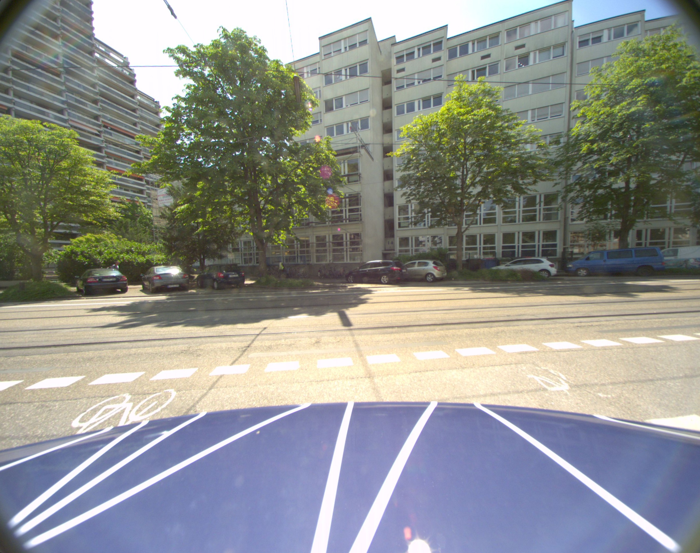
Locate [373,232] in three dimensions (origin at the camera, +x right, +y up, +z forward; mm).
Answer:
(2269, 4808, 25426)

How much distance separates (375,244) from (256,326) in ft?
69.9

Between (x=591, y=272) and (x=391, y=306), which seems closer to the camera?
(x=391, y=306)

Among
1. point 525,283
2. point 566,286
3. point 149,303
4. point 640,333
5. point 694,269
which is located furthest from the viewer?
point 694,269

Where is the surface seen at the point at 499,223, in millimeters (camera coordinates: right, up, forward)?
(16027, 5999, 26602)

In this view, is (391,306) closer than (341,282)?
Yes

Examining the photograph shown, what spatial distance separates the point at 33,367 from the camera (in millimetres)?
4006

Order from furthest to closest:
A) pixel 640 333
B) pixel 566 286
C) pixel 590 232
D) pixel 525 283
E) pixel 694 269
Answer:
pixel 590 232, pixel 694 269, pixel 525 283, pixel 566 286, pixel 640 333

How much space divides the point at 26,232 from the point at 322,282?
18184 mm

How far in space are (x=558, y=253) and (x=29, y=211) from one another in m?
39.8

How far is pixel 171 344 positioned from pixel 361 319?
421 cm

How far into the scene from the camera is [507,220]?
30113 mm

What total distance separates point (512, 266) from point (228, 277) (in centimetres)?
1813

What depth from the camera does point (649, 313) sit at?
6.34m

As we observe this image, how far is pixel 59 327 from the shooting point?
21.7 feet

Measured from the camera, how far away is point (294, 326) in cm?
603

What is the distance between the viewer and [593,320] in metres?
5.84

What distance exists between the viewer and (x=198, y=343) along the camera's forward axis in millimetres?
4904

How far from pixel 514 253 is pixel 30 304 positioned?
104ft

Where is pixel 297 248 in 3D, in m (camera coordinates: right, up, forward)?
(-5.68, 3.26, 25.71)

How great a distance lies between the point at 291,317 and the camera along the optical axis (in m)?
6.86

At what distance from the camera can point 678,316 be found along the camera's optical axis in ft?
19.6

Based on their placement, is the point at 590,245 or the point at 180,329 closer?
the point at 180,329
